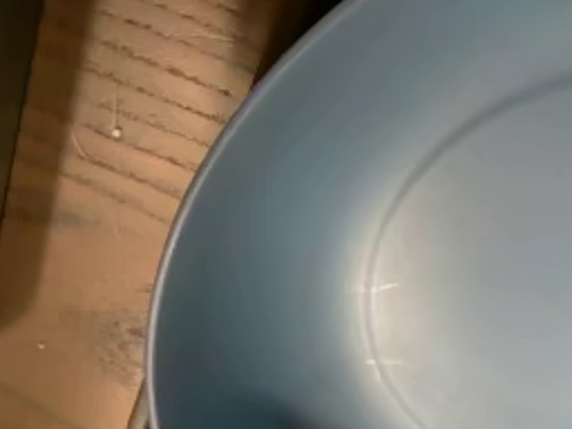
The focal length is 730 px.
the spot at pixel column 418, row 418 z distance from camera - 19.6 cm.
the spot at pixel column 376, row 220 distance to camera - 17.1 cm.
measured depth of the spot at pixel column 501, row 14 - 14.2 cm.
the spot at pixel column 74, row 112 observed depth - 17.2 cm.
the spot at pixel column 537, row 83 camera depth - 15.4 cm.
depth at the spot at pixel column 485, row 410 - 19.3 cm.
